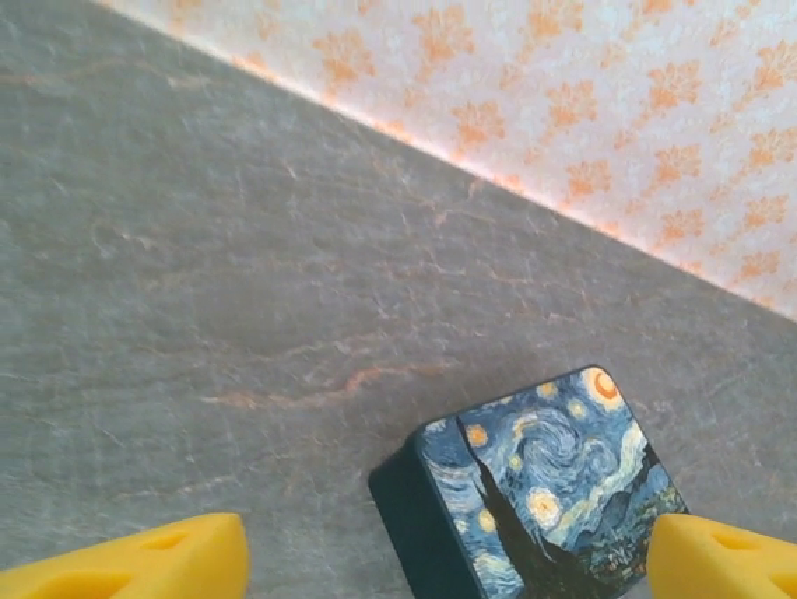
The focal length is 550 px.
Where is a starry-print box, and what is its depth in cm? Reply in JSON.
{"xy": [520, 503], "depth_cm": 30.3}
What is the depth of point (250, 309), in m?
0.37
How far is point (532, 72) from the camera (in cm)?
51.3
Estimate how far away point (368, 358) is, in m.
0.40
